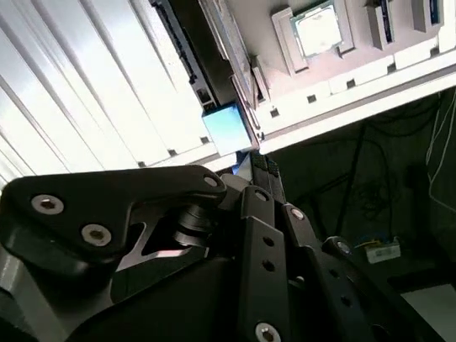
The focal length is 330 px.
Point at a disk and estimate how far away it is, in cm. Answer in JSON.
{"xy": [226, 128], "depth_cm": 18.7}
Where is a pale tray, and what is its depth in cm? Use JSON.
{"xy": [359, 55], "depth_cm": 30.4}
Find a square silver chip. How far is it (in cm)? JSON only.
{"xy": [316, 28], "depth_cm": 28.3}
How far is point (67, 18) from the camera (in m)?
0.296
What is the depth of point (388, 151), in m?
1.297
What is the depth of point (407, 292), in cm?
174.9
